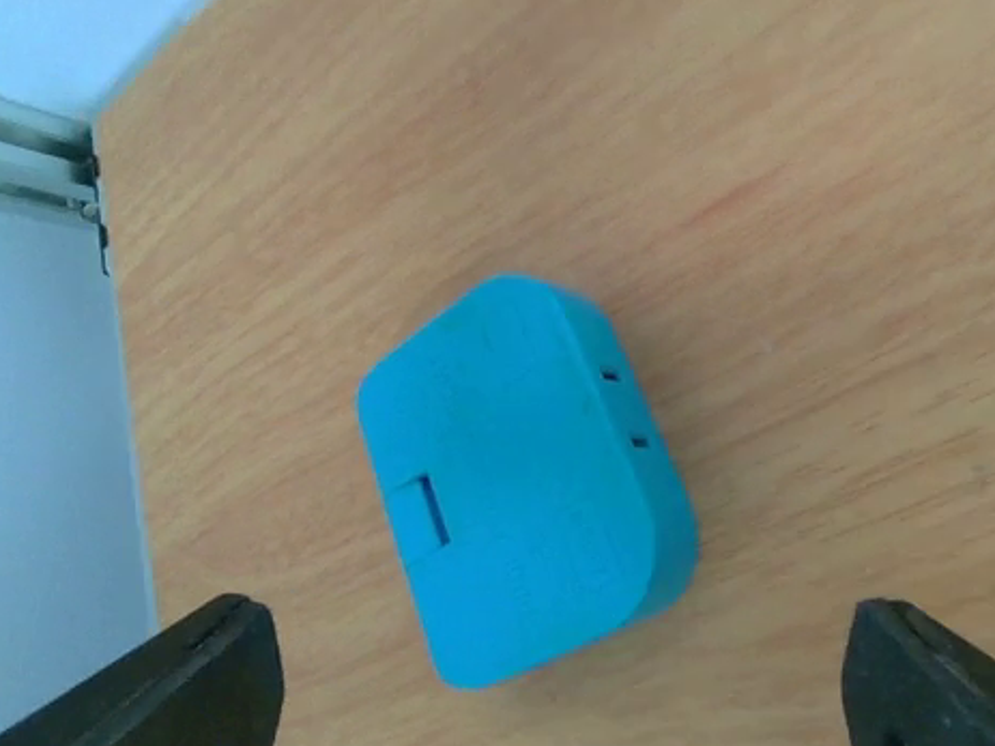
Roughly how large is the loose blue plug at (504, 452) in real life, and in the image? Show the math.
Physical span ~ 6.3 cm
Opposite edges: (444, 313), (588, 642)
Apparent span = sqrt((588 - 444)**2 + (642 - 313)**2) = 359 px
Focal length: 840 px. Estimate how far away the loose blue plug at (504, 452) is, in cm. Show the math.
Depth = focal length * physical span / apparent span = 840 * 6.3 / 359 = 14.7 cm
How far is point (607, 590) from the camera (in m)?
0.132
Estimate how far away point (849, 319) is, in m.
0.130
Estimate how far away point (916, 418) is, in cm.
12.3
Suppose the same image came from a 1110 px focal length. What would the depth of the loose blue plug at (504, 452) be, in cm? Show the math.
Depth = focal length * physical span / apparent span = 1110 * 6.3 / 359 = 19.5 cm
